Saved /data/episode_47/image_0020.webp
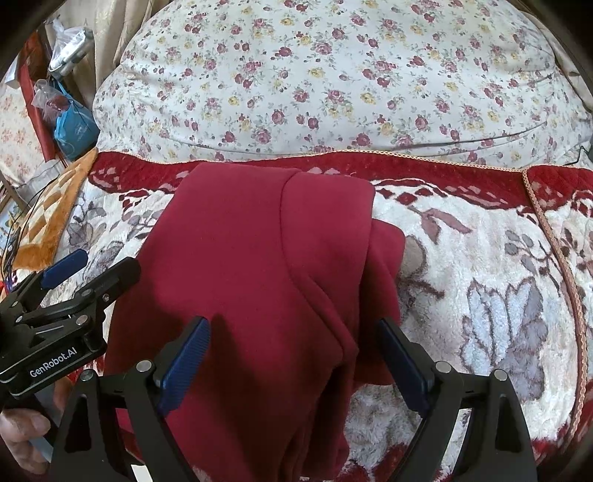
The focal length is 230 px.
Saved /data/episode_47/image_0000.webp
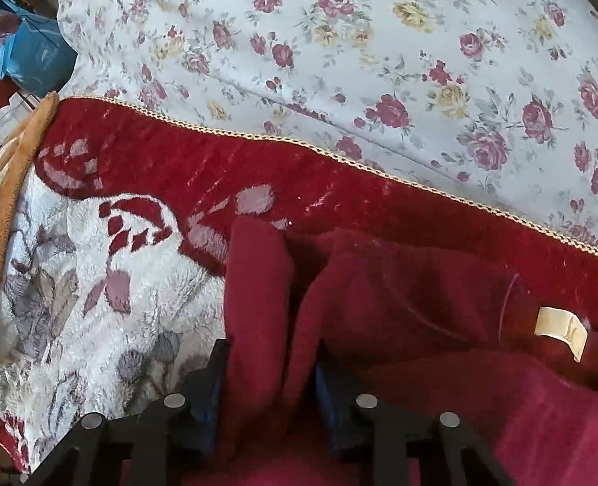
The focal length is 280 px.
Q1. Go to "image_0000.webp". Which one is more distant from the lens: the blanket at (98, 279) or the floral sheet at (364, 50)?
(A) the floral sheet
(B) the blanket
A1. (B)

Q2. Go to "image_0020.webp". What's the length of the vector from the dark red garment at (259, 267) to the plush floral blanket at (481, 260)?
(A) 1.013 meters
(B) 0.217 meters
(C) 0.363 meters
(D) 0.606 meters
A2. (B)

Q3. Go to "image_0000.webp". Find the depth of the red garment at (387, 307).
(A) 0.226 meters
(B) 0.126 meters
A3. (B)

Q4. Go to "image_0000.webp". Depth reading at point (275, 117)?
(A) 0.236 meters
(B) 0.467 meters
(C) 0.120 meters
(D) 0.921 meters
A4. (A)

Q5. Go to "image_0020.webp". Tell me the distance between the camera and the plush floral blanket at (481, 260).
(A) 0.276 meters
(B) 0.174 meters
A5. (B)

